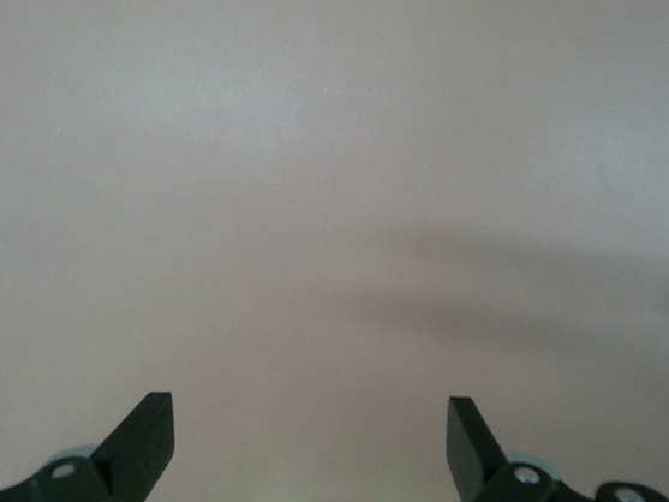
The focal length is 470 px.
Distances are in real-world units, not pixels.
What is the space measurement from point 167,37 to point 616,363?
0.765m

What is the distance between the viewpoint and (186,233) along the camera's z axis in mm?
656

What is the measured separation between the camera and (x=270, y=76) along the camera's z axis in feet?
2.007

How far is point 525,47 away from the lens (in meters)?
0.589

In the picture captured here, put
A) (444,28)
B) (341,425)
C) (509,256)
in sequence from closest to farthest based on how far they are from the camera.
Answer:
(444,28), (509,256), (341,425)

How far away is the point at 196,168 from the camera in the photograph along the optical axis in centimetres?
63.9

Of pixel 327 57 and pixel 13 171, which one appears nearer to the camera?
pixel 327 57

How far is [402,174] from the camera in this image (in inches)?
24.61

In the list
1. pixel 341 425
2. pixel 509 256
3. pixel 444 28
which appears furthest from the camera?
pixel 341 425

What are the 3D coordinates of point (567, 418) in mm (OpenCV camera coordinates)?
(341, 245, 675)

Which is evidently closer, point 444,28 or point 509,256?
point 444,28

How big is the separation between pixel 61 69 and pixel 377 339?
0.570m

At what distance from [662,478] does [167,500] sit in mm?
755

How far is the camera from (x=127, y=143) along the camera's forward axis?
2.094ft

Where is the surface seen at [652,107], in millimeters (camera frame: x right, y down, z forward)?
(414, -186, 592)

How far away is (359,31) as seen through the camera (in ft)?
1.956

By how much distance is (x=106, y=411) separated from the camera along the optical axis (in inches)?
28.11

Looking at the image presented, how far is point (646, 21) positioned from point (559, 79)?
4.93 inches

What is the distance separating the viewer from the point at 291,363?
2.239 ft

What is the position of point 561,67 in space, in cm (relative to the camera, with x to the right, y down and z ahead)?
(29.3, -23.6, 59.0)

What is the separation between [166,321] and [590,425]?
2.097 feet

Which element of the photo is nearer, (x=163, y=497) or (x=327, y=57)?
(x=327, y=57)

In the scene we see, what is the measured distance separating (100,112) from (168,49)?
12.8 centimetres
